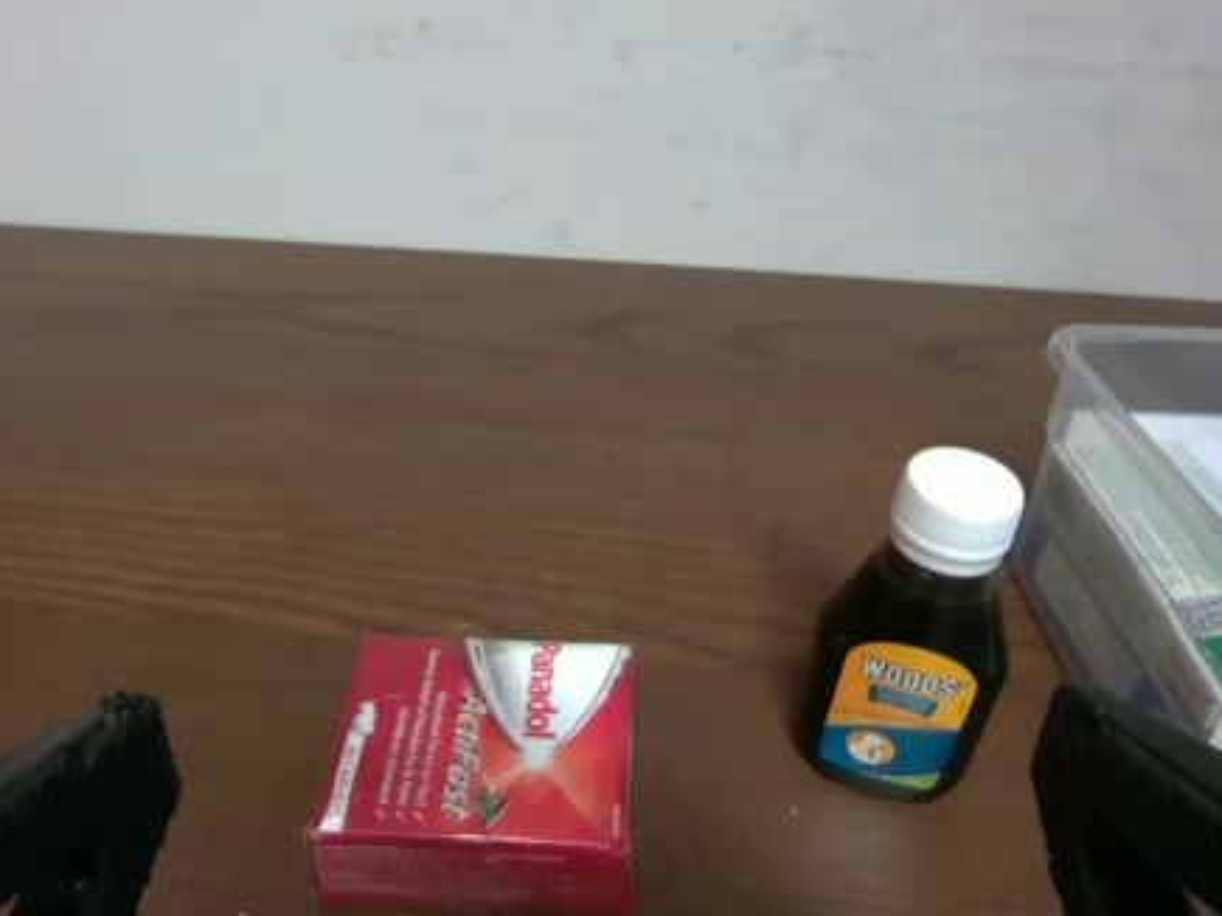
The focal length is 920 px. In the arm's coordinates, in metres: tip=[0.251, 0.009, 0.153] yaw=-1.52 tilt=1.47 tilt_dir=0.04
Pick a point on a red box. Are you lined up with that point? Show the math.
Red box: at (473, 816)
Where the gripper would land, going straight down: below the image
Offset right in the image ≈ -0.021 m
Offset up in the image ≈ 0.083 m
Image right, in the arm's axes = (cos(yaw), sin(yaw)) = (cos(-1.52), sin(-1.52)) = (0.051, -0.999)
Image up, in the arm's axes = (-sin(yaw), cos(yaw)) = (0.999, 0.051)
Move = offset right × image right + offset up × image up = -0.021 × (0.051, -0.999) + 0.083 × (0.999, 0.051) = (0.082, 0.025) m
Goal = tip + move = (0.251, 0.009) + (0.082, 0.025) = (0.333, 0.034) m
Distance to move = √(0.082² + 0.025²) = 0.086 m
Lined up (within 0.02 m)? 0.086 ≥ 0.02, so no
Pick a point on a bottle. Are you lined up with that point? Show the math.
Bottle: at (908, 653)
Where the gripper would land, going straight down: below the image
Offset right in the image ≈ 0.095 m
Offset up in the image ≈ 0.112 m
Image right, in the arm's axes = (cos(yaw), sin(yaw)) = (cos(-1.52), sin(-1.52)) = (0.051, -0.999)
Image up, in the arm's axes = (-sin(yaw), cos(yaw)) = (0.999, 0.051)
Move = offset right × image right + offset up × image up = 0.095 × (0.051, -0.999) + 0.112 × (0.999, 0.051) = (0.117, -0.089) m
Goal = tip + move = (0.251, 0.009) + (0.117, -0.089) = (0.368, -0.080) m
Distance to move = √(0.117² + (-0.089)²) = 0.147 m
Lined up (within 0.02 m)? 0.147 ≥ 0.02, so no
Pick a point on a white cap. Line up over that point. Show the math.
White cap: at (959, 498)
Where the gripper would land, going straight down: below the image
Offset right in the image ≈ 0.098 m
Offset up in the image ≈ 0.120 m
Image right, in the arm's axes = (cos(yaw), sin(yaw)) = (cos(-1.52), sin(-1.52)) = (0.051, -0.999)
Image up, in the arm's axes = (-sin(yaw), cos(yaw)) = (0.999, 0.051)
Move = offset right × image right + offset up × image up = 0.098 × (0.051, -0.999) + 0.120 × (0.999, 0.051) = (0.125, -0.092) m
Goal = tip + move = (0.251, 0.009) + (0.125, -0.092) = (0.376, -0.083) m
Distance to move = √(0.125² + (-0.092)²) = 0.155 m
Lined up before the move (within 0.02 m)? 0.155 ≥ 0.02, so no
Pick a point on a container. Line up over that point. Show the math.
Container: at (1203, 448)
Where the gripper would land, going straight down: below the image
Offset right in the image ≈ 0.249 m
Offset up in the image ≈ 0.231 m
Image right, in the arm's axes = (cos(yaw), sin(yaw)) = (cos(-1.52), sin(-1.52)) = (0.051, -0.999)
Image up, in the arm's axes = (-sin(yaw), cos(yaw)) = (0.999, 0.051)
Move = offset right × image right + offset up × image up = 0.249 × (0.051, -0.999) + 0.231 × (0.999, 0.051) = (0.243, -0.237) m
Goal = tip + move = (0.251, 0.009) + (0.243, -0.237) = (0.494, -0.228) m
Distance to move = √(0.243² + (-0.237)²) = 0.339 m
Lined up before the move (within 0.02 m)? 0.339 ≥ 0.02, so no
